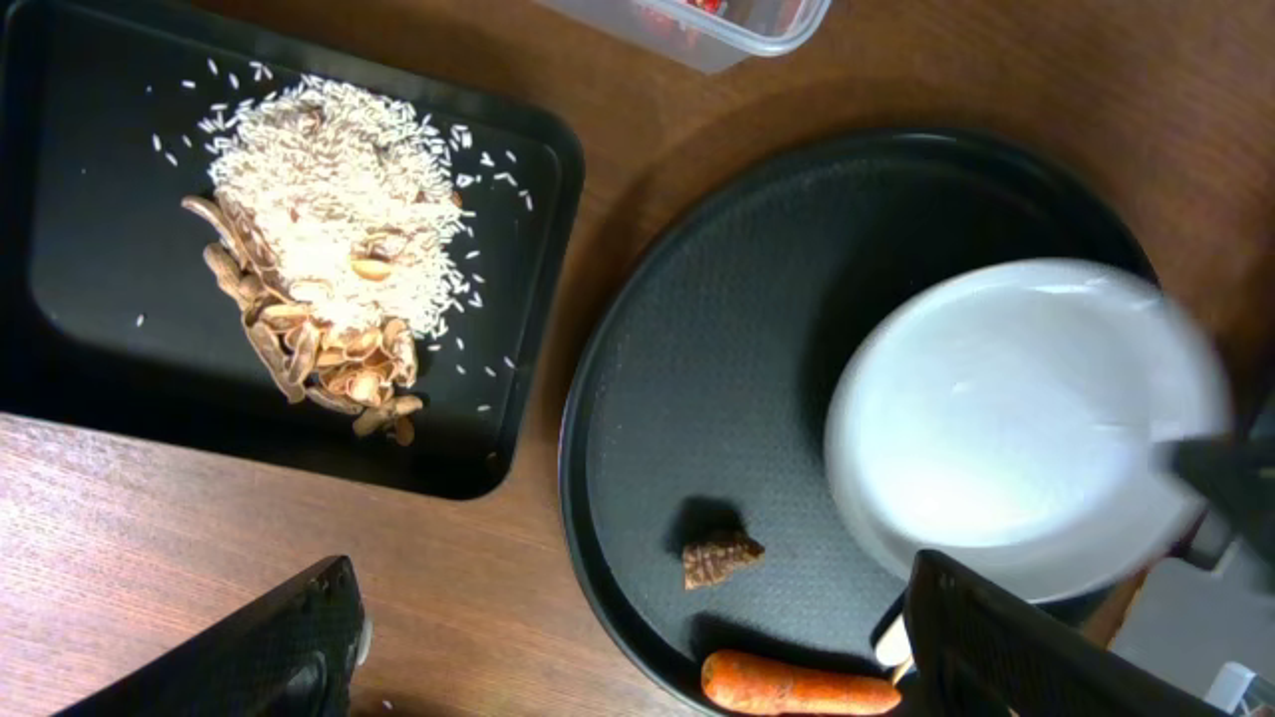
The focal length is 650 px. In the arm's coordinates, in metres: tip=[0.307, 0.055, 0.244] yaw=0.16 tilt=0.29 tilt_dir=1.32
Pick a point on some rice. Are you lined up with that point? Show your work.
Rice: pixel (325, 170)
Spot straight below the gripper: (579, 333)
Offset right in the picture ≈ -0.118 m
Offset up in the picture ≈ 0.080 m
Picture right, in the arm's axes = (cos(yaw), sin(yaw)) = (cos(0.16), sin(0.16)) = (0.987, 0.159)
Picture up, in the arm's axes = (-sin(yaw), cos(yaw)) = (-0.159, 0.987)
Move = offset right × picture right + offset up × picture up = -0.118 × (0.987, 0.159) + 0.080 × (-0.159, 0.987) = (-0.129, 0.060) m
Target = tip + move = (0.307, 0.055) + (-0.129, 0.060) = (0.178, 0.115) m
Distance to move = √((-0.129)² + 0.060²) = 0.142 m
Lined up (within 0.02 m)? 0.142 ≥ 0.02, so no
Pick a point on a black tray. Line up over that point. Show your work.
Black tray: pixel (162, 379)
Spot straight below the gripper: (579, 333)
Offset right in the picture ≈ -0.208 m
Offset up in the picture ≈ -0.022 m
Picture right, in the arm's axes = (cos(yaw), sin(yaw)) = (cos(0.16), sin(0.16)) = (0.987, 0.159)
Picture up, in the arm's axes = (-sin(yaw), cos(yaw)) = (-0.159, 0.987)
Move = offset right × picture right + offset up × picture up = -0.208 × (0.987, 0.159) + (-0.022) × (-0.159, 0.987) = (-0.202, -0.055) m
Target = tip + move = (0.307, 0.055) + (-0.202, -0.055) = (0.105, 0.000) m
Distance to move = √((-0.202)² + (-0.055)²) = 0.209 m
Already lined up (within 0.02 m)? 0.209 ≥ 0.02, so no
